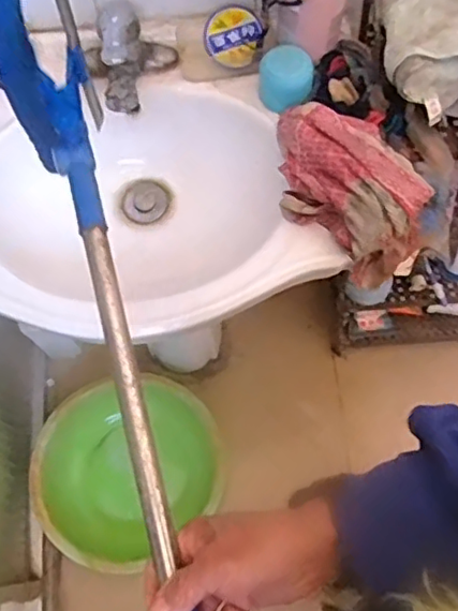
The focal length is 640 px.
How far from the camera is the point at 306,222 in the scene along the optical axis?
716 millimetres

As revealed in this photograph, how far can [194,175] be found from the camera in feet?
2.920

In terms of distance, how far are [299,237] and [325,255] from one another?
0.036m

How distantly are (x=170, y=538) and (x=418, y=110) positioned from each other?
0.547 meters

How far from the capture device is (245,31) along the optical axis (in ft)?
2.527

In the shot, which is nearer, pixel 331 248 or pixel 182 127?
pixel 331 248

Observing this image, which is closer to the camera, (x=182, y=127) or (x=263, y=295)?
(x=263, y=295)

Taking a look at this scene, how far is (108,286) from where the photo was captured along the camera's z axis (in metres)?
0.477

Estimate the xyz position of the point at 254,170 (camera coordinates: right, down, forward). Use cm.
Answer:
(3.8, -19.2, 90.3)

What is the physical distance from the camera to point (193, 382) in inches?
53.74

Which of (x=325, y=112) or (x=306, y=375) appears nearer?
(x=325, y=112)

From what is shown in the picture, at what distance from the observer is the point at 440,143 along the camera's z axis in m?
0.737

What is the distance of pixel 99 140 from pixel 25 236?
0.181m

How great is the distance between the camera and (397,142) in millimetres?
766

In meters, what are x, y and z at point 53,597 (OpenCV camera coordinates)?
(-0.328, 0.547, 1.211)

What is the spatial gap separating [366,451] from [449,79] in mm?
874

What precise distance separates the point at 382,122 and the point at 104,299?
429 mm

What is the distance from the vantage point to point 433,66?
709 mm

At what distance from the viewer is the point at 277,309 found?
1.364m

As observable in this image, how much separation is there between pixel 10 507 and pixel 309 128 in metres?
0.894

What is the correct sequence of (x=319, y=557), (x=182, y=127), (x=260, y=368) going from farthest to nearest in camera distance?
1. (x=260, y=368)
2. (x=182, y=127)
3. (x=319, y=557)

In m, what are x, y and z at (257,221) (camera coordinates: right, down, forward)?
(0.043, -0.122, 0.915)

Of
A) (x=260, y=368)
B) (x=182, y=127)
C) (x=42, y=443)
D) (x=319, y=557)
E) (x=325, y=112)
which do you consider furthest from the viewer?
(x=260, y=368)
